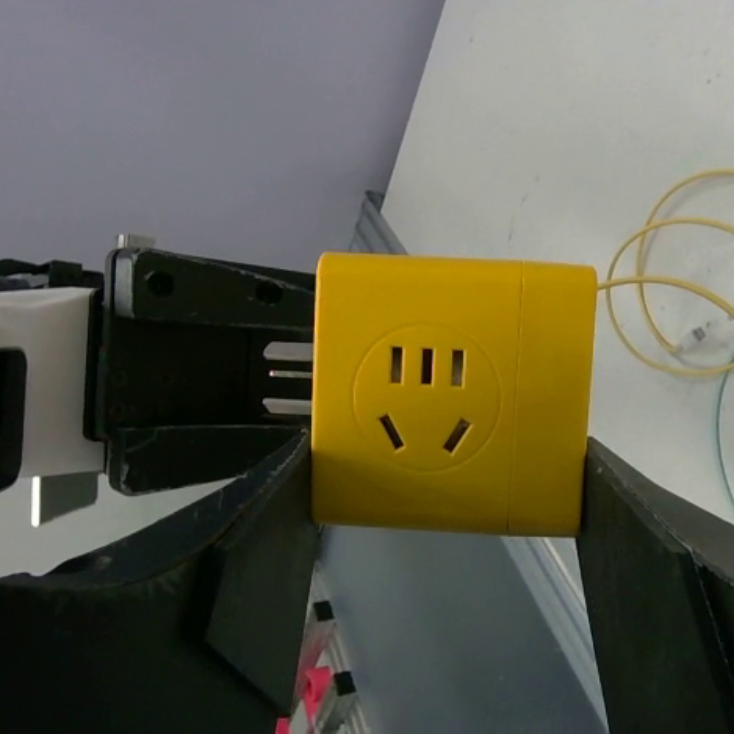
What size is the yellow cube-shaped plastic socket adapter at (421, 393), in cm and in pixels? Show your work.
Actual size ≈ 5.5 cm
Opposite edges: (311, 387), (586, 402)
Apparent size = √((586 - 311)² + (402 - 387)²) = 275 px
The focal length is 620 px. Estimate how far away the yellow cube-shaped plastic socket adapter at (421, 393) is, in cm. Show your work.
Distance = focal length × actual size / apparent size = 620 × 5.5 / 275 = 12.4 cm
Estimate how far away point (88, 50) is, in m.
0.572
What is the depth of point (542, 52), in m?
0.503
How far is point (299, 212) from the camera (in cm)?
76.6
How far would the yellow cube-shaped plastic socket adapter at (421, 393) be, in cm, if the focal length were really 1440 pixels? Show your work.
Distance = focal length × actual size / apparent size = 1440 × 5.5 / 275 = 28.8 cm
